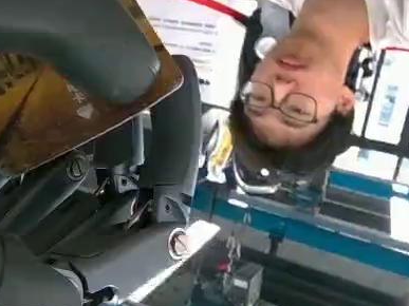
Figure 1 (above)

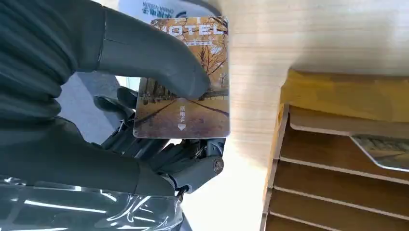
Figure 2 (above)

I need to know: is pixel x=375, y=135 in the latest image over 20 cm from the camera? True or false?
false

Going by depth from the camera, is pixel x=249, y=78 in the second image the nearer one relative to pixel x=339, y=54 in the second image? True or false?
false

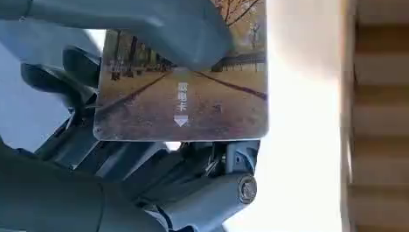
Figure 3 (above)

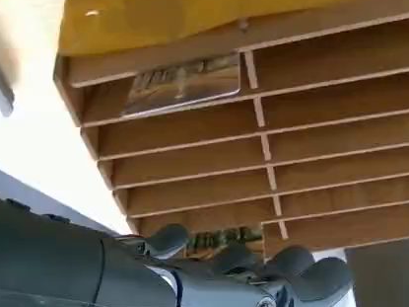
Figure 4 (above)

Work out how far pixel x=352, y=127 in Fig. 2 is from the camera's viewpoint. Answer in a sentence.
Pixel x=352, y=127 in Fig. 2 lies at roughly 14 cm from the camera.

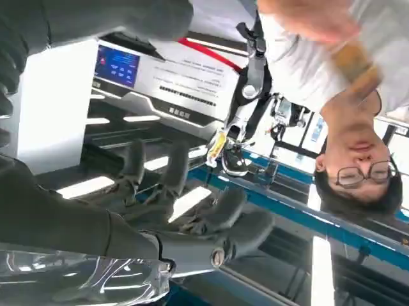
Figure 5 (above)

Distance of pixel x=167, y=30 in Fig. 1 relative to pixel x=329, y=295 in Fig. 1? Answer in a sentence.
Pixel x=329, y=295 in Fig. 1 and pixel x=167, y=30 in Fig. 1 sit about 457 cm from each other.

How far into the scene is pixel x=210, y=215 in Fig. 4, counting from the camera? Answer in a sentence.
Looking through the camera, pixel x=210, y=215 in Fig. 4 is about 30 cm away.

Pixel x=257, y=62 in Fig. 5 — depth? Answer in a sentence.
Seen from the camera, pixel x=257, y=62 in Fig. 5 lies at a depth of 162 cm.

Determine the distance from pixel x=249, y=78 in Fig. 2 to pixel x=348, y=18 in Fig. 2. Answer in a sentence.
A straight line from pixel x=249, y=78 in Fig. 2 to pixel x=348, y=18 in Fig. 2 would be 9 cm long.

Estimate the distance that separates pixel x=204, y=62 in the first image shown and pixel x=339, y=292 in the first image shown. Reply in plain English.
Straight-line distance, pixel x=204, y=62 in the first image shown to pixel x=339, y=292 in the first image shown: 402 cm.

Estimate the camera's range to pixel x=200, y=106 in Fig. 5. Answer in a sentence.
Looking through the camera, pixel x=200, y=106 in Fig. 5 is about 664 cm away.

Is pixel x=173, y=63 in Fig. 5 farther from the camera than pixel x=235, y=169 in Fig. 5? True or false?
true

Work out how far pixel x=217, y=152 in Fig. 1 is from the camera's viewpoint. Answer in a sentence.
Along the camera's viewing axis, pixel x=217, y=152 in Fig. 1 is 199 cm out.

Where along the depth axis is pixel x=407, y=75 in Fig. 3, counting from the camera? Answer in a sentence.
Relative to the camera, pixel x=407, y=75 in Fig. 3 sits at a depth of 17 cm.

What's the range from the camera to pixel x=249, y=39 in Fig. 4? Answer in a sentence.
From the lens, pixel x=249, y=39 in Fig. 4 is about 21 cm away.

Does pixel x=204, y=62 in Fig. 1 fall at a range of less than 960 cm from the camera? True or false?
true

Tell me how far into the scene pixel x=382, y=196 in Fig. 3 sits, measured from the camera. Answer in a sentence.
Relative to the camera, pixel x=382, y=196 in Fig. 3 sits at a depth of 19 cm.

